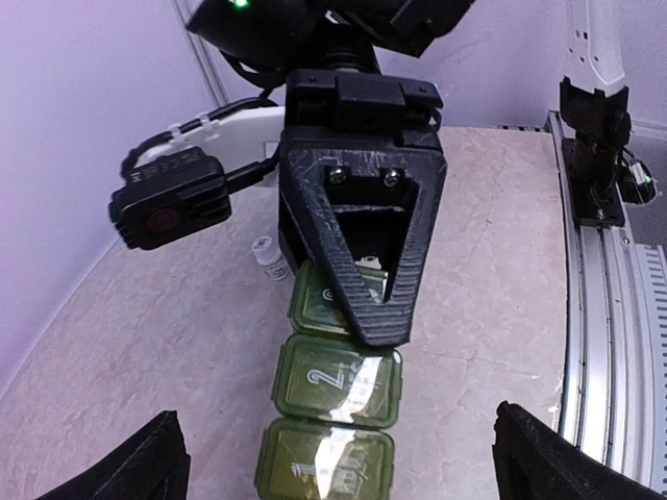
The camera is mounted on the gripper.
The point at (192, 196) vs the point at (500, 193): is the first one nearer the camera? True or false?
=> True.
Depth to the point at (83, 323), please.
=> Roughly 0.466 m.
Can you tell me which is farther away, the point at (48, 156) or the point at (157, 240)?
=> The point at (48, 156).
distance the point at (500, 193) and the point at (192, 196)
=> Roughly 0.414 m.
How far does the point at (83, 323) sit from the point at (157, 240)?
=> Roughly 0.448 m.
